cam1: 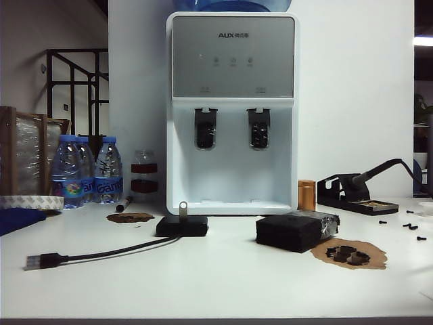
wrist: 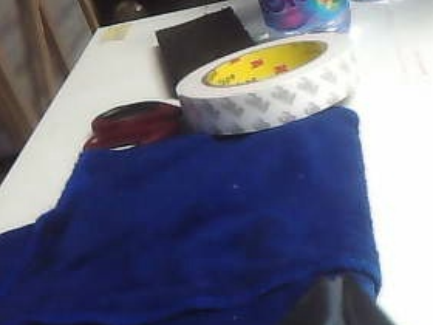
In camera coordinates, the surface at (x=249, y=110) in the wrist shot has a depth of 401 millimeters.
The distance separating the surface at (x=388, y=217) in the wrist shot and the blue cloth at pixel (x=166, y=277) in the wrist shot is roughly 106 millimeters.
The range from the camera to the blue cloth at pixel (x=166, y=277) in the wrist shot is 322 millimeters.
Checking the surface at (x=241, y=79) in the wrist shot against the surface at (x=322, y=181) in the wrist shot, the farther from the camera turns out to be the surface at (x=241, y=79) in the wrist shot.
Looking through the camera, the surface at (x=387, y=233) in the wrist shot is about 320 millimeters away.
